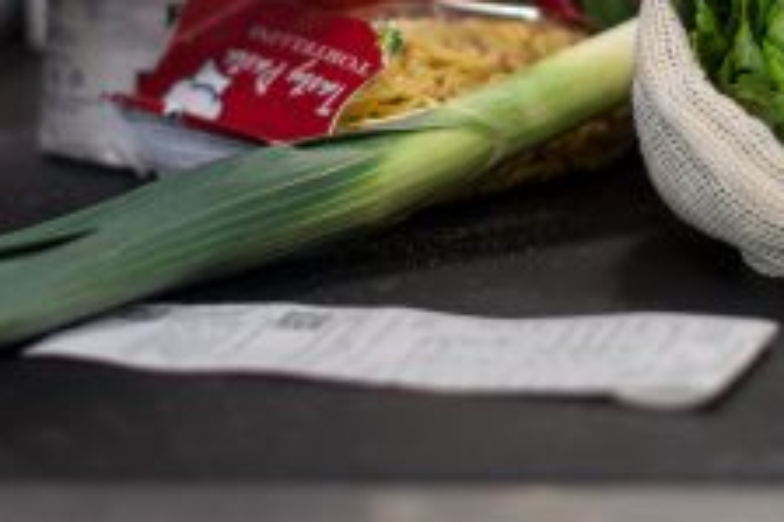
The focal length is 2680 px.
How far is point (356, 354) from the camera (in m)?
1.209
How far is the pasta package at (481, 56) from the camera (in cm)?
158.1
